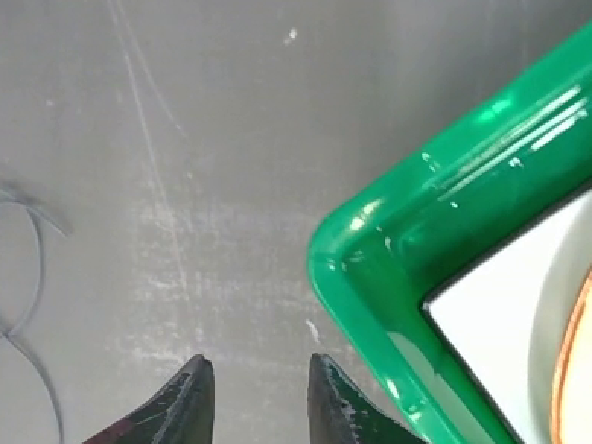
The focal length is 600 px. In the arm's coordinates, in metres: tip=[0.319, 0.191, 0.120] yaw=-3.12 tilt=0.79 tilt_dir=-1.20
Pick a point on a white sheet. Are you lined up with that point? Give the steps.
White sheet: at (496, 318)
Where the gripper would land if it went straight down: (347, 300)
Offset right in the picture: about 0.058 m
Offset up in the picture: about 0.001 m
Picture right, in the arm's axes = (cos(yaw), sin(yaw)) = (cos(-3.12), sin(-3.12)) = (-1.000, -0.022)
Picture up, in the arm's axes = (-sin(yaw), cos(yaw)) = (0.022, -1.000)
Move = offset right * picture right + offset up * picture up = 0.058 * (-1.000, -0.022) + 0.001 * (0.022, -1.000) = (-0.058, -0.002) m
Goal = tip + move = (0.319, 0.191) + (-0.058, -0.002) = (0.261, 0.189) m
Distance to move = sqrt((-0.058)^2 + (-0.002)^2) = 0.058 m
Lined up (within 0.02 m)? 0.058 >= 0.02, so no
